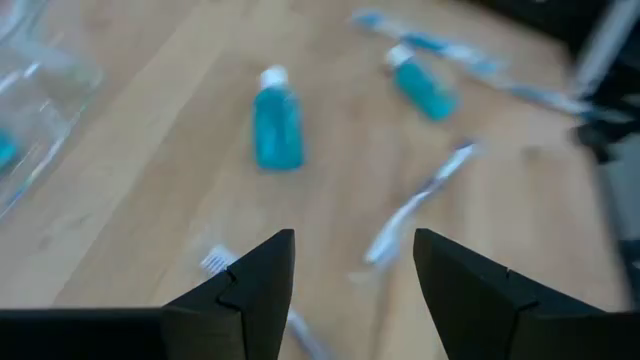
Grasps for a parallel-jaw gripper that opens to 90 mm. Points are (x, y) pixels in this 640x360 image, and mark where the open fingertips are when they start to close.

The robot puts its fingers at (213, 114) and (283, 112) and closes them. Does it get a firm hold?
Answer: No

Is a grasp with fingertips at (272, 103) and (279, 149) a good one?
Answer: No

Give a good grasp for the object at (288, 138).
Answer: [[240, 120], [307, 123]]

